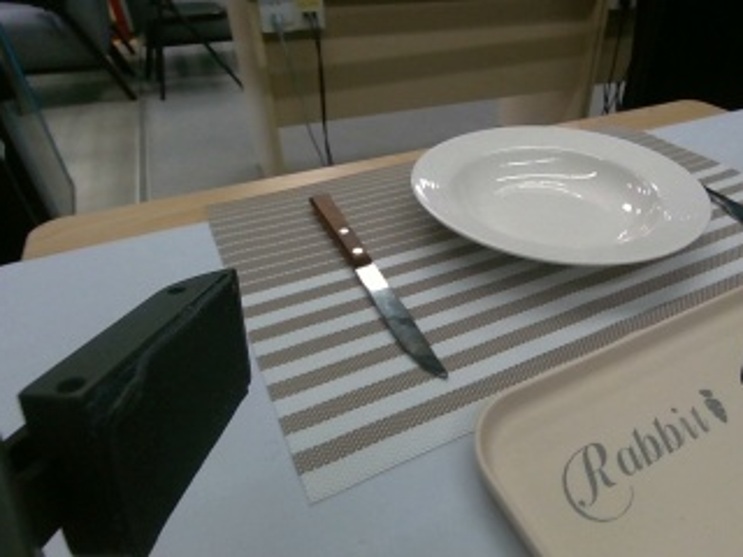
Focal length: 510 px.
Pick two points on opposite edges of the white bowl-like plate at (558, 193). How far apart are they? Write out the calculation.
Physical size ≈ 20.7 cm
Opposite edges: (411, 172), (710, 218)
Apparent size = √((710 − 411)² + (218 − 172)²) = 303 px
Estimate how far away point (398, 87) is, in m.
1.62
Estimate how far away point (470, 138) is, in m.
0.43
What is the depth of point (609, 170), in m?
0.42
